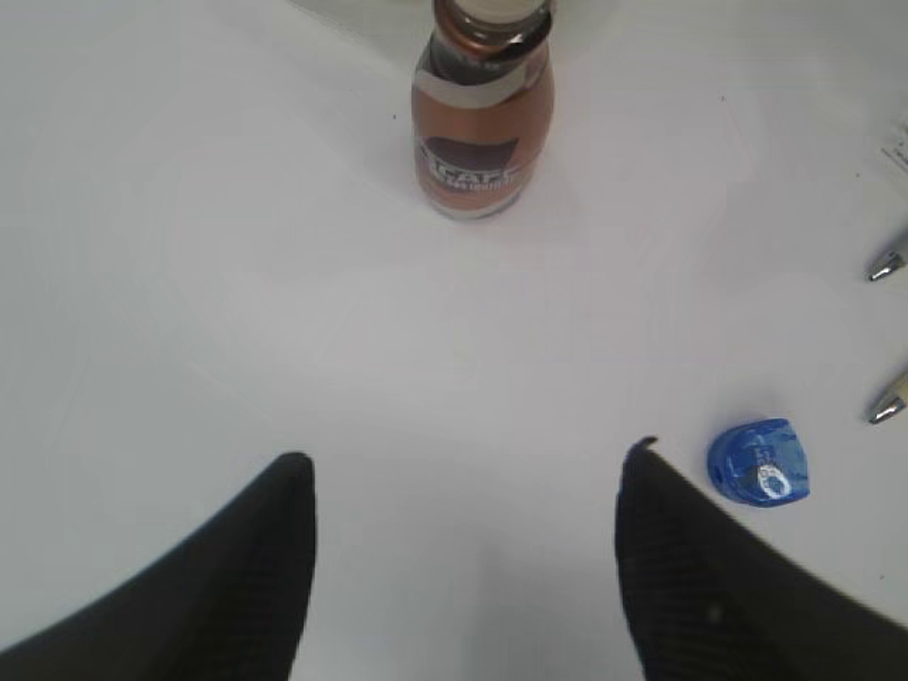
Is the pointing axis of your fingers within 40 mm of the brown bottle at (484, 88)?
nope
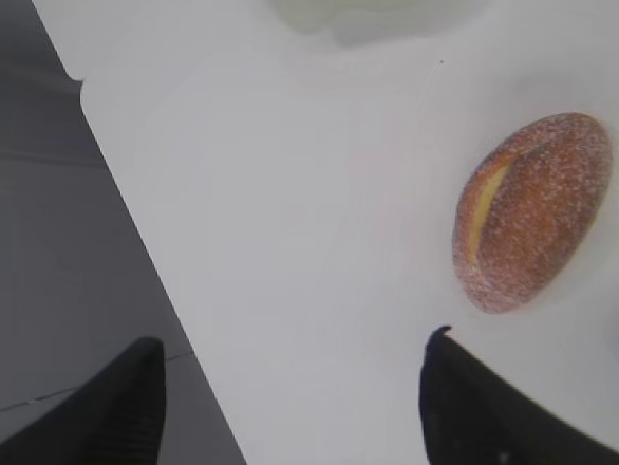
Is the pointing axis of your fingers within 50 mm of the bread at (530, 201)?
nope
